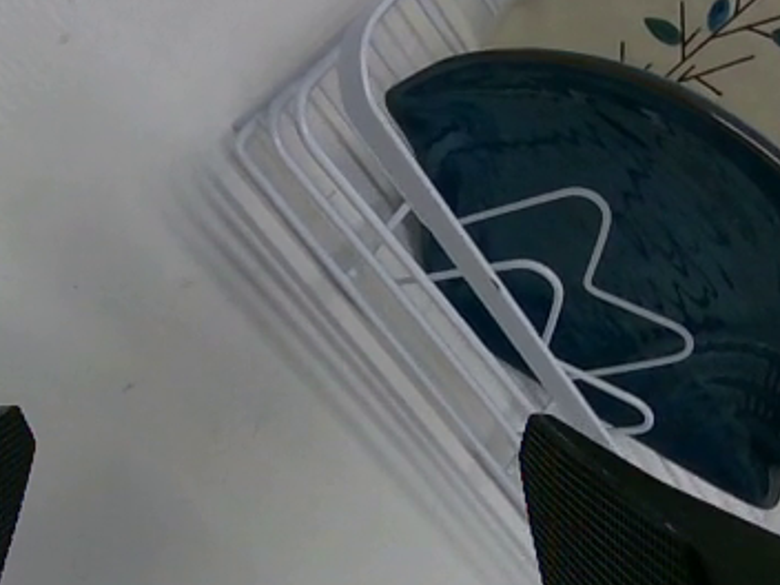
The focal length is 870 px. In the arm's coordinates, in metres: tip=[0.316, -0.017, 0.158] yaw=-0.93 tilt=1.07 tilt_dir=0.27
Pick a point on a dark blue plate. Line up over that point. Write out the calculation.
Dark blue plate: pixel (730, 244)
Going straight down, the gripper lands at: (35, 406)
Offset right in the picture ≈ 0.174 m
Offset up in the picture ≈ 0.051 m
Picture right, in the arm's axes = (cos(yaw), sin(yaw)) = (cos(-0.93), sin(-0.93)) = (0.598, -0.802)
Picture up, in the arm's axes = (-sin(yaw), cos(yaw)) = (0.802, 0.598)
Move = offset right × picture right + offset up × picture up = 0.174 × (0.598, -0.802) + 0.051 × (0.802, 0.598) = (0.145, -0.109) m
Goal = tip + move = (0.316, -0.017) + (0.145, -0.109) = (0.461, -0.126) m
Length of the move = √(0.145² + (-0.109)²) = 0.181 m
Lined up before the move (within 0.02 m)? 0.181 ≥ 0.02, so no
